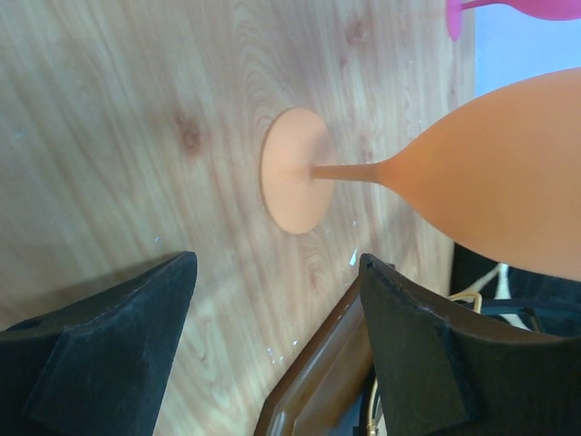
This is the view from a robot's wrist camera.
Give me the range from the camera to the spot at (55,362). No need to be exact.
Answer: 63 millimeters or so.
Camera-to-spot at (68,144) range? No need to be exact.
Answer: The depth is 107 millimeters.
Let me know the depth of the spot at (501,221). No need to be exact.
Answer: Its depth is about 127 millimeters.
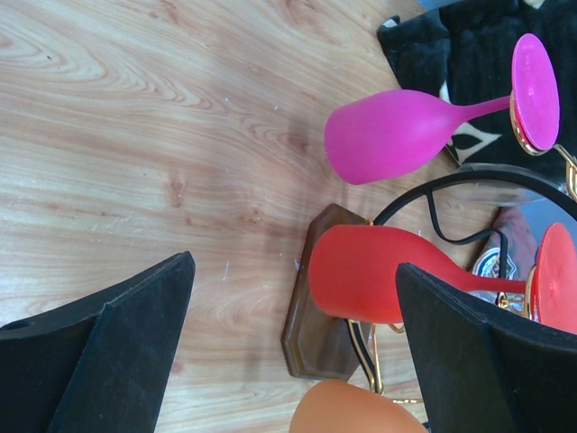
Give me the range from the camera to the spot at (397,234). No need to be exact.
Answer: 275 millimeters or so.
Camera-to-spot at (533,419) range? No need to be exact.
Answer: The depth is 65 millimeters.
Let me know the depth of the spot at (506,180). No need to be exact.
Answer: Its depth is about 331 millimeters.
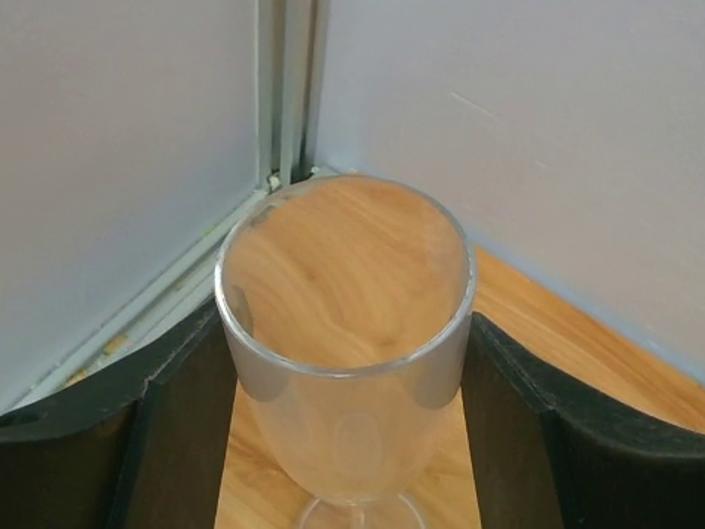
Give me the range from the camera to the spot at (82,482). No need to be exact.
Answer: 62 millimeters or so.
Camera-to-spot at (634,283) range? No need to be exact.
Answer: The depth is 343 millimeters.
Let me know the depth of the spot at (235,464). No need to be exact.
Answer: Its depth is about 298 millimeters.
